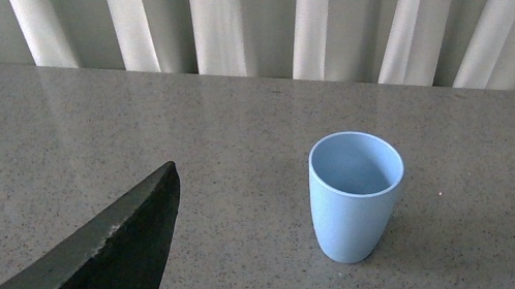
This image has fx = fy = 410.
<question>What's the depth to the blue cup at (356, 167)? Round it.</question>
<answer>Estimated at 40 cm.</answer>
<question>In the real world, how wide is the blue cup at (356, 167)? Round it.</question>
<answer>Probably around 7 cm.</answer>
